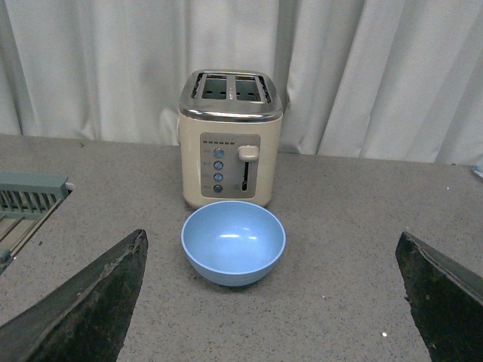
Query: How far sideways must you move the gripper to be aligned with the blue bowl near [233, 241] (mm)? Number only. Count right as positive.
Result: -21
Query: How far is the blue bowl near [233, 241] from where the picture was taken (mm)? Number only.
Result: 450
